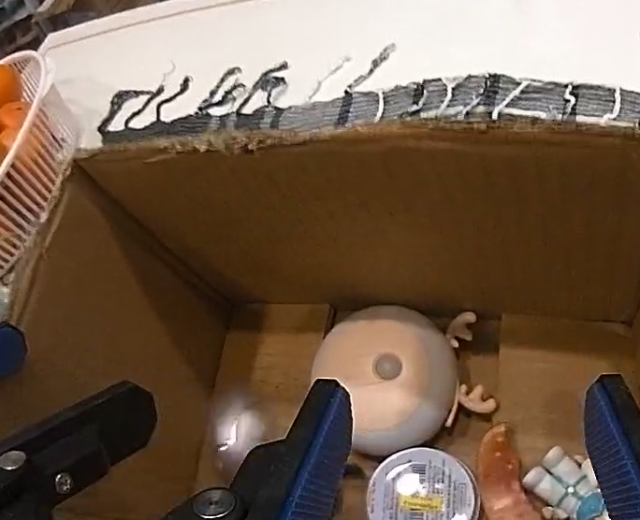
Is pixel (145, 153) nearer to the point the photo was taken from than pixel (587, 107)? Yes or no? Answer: yes
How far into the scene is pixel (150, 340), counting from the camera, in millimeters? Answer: 272 mm
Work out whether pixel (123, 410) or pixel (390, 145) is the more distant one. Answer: pixel (390, 145)
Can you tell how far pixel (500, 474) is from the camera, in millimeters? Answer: 223 mm
